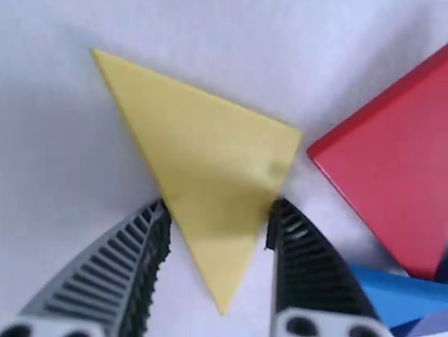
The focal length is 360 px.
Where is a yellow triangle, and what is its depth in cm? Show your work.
Location: (201, 170)
Opposite edges: (157, 182), (280, 121)
Span in the image = √((280 - 157)² + (182 - 121)²) = 137 px
Physical span ≈ 4.4 cm
Depth = focal length · physical span / span in the image = 360 · 4.4 / 137 = 11.6 cm
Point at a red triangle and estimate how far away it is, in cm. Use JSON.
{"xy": [392, 170], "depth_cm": 11.4}
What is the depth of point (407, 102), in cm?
10.9
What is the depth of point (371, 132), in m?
0.111
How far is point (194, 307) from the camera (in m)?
0.126
